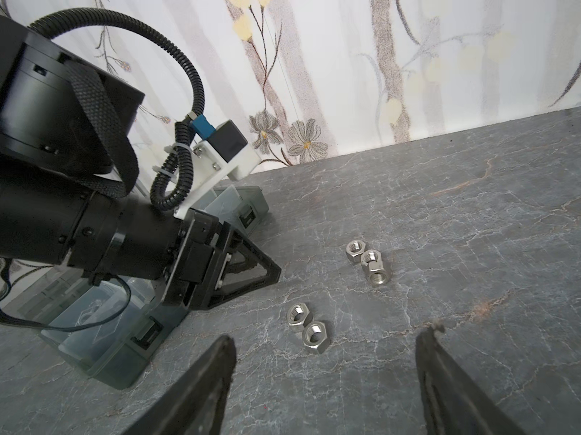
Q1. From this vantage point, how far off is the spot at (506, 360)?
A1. Roughly 16.8 cm.

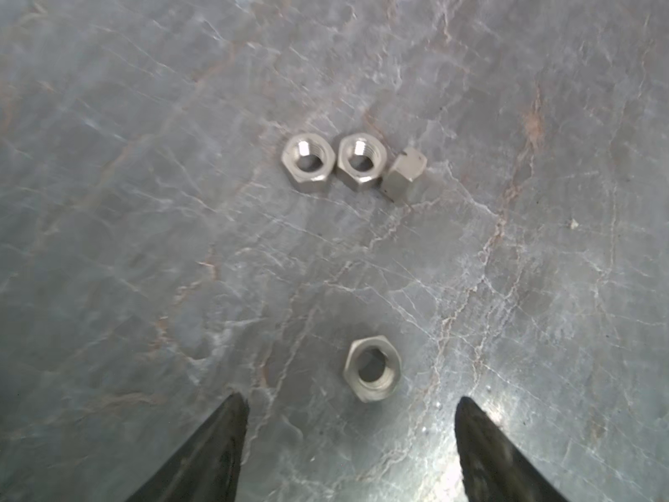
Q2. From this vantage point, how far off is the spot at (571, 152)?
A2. Roughly 15.4 cm.

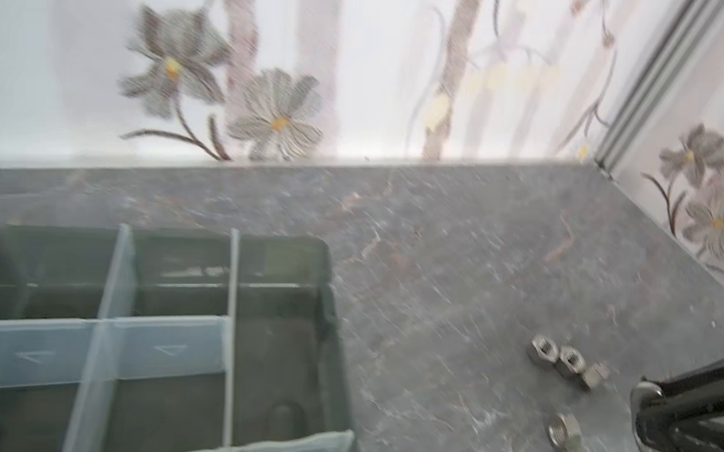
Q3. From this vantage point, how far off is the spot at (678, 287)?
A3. Roughly 46.7 cm.

